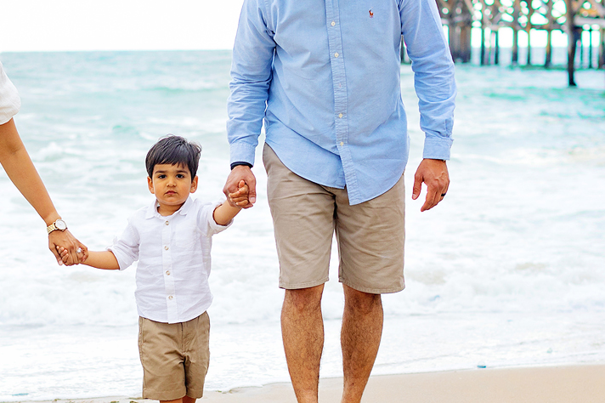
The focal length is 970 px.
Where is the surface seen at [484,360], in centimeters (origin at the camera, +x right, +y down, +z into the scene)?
(93, 82, 522)

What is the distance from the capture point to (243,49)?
3.31 metres

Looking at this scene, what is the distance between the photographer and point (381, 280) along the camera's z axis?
131 inches

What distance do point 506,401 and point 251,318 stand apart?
2.53 m

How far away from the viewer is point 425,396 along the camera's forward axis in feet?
14.1

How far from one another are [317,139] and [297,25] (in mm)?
377

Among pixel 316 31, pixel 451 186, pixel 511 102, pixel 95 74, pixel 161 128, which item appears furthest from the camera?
pixel 95 74

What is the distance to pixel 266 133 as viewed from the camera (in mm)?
3409

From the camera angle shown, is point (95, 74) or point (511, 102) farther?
point (95, 74)

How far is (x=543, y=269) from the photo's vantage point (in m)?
7.52

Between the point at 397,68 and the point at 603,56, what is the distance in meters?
31.1

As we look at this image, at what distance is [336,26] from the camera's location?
3172 millimetres

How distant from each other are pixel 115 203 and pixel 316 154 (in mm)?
8234

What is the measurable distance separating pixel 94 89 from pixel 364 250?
987 inches

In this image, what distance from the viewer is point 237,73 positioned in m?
3.31

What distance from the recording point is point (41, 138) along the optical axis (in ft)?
56.5

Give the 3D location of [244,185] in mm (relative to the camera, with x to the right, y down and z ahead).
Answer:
(-188, -51, 3133)

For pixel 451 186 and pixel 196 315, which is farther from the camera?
pixel 451 186

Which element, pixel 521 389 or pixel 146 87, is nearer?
pixel 521 389

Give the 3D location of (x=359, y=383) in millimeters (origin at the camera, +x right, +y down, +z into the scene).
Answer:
(193, 639, 3476)

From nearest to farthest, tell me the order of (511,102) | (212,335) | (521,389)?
(521,389) < (212,335) < (511,102)

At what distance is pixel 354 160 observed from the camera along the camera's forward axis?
10.6ft

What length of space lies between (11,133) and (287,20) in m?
1.03
